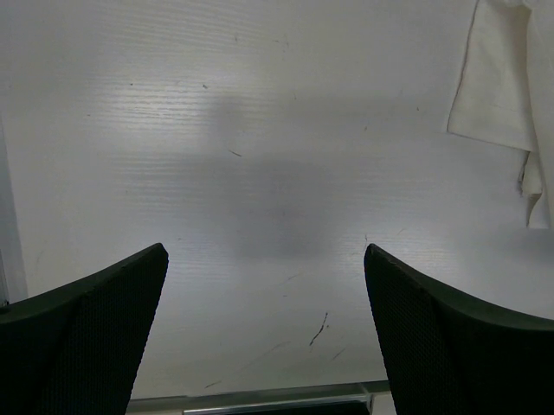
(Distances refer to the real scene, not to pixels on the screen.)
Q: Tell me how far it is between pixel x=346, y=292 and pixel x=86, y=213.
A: 24.8 centimeters
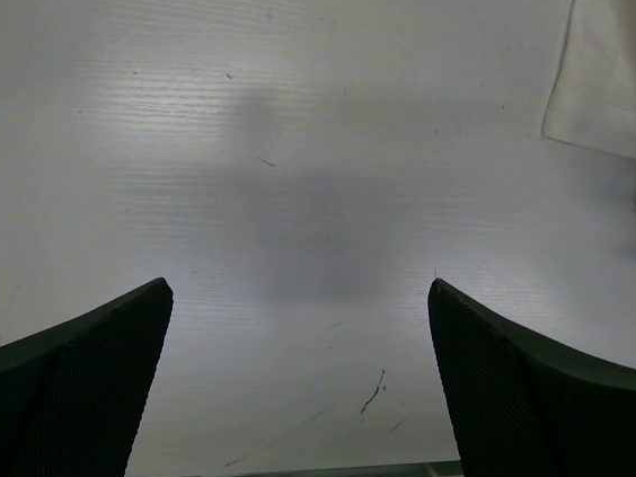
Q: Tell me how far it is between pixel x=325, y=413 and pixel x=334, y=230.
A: 14.7 centimeters
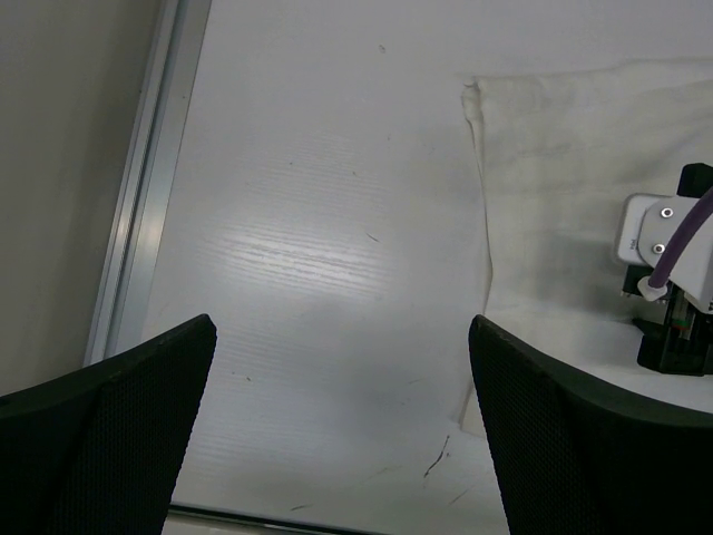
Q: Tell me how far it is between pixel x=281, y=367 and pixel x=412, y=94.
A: 26.6 centimeters
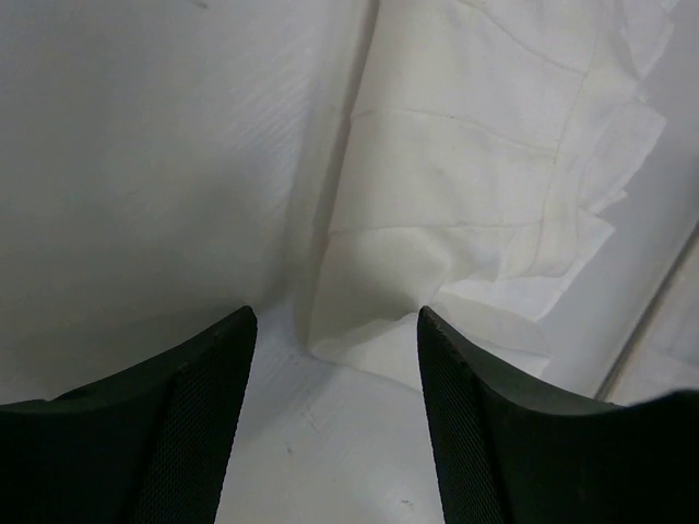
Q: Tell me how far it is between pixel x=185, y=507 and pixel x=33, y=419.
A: 5.3 centimeters
